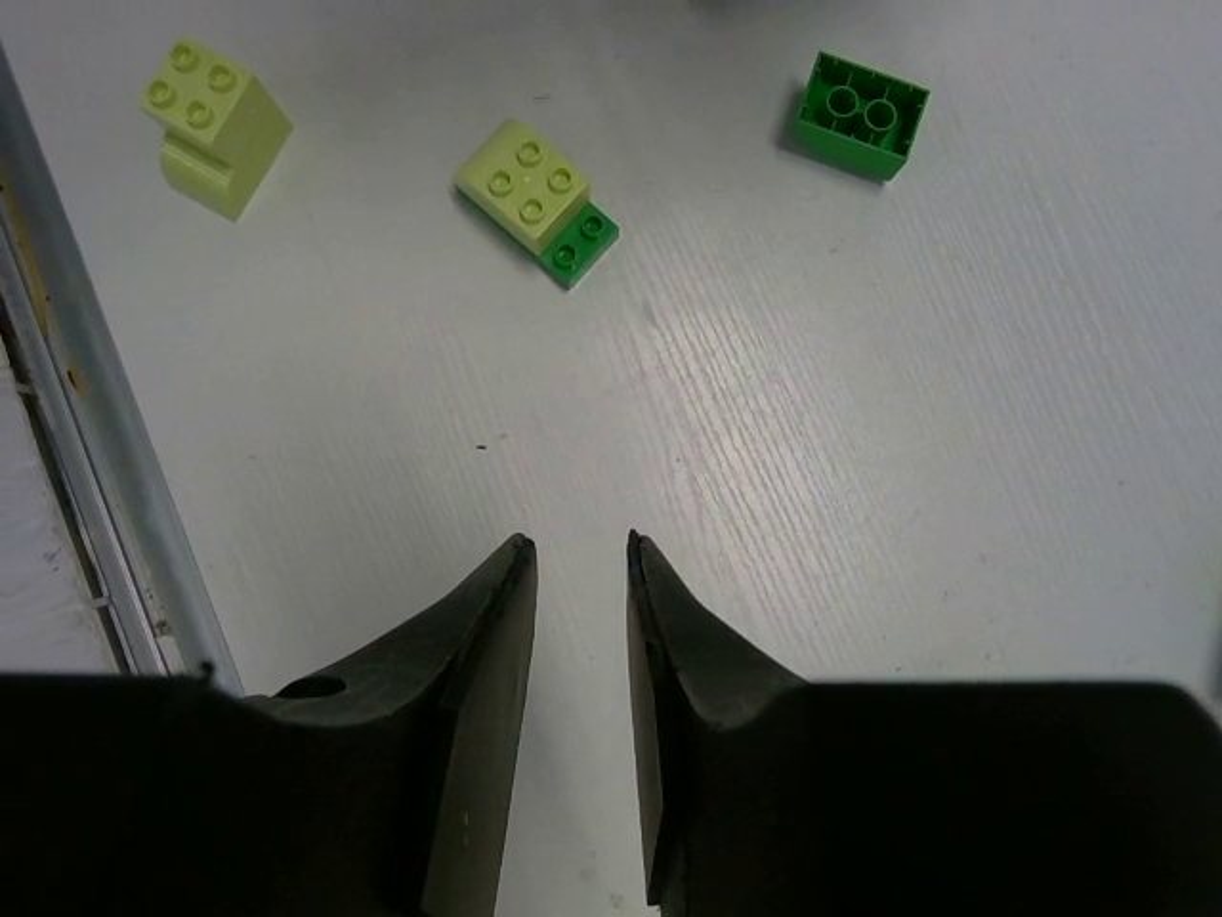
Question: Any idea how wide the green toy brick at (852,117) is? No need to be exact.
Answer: 5 centimeters

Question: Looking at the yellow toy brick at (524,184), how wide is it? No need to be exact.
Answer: 4 centimeters

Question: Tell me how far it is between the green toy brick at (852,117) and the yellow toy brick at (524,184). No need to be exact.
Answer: 14 centimeters

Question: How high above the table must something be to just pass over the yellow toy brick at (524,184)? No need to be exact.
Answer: 3 centimeters

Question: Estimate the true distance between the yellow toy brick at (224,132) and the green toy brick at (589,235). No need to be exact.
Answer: 14 centimeters

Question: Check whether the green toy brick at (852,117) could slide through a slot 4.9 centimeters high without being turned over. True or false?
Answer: true

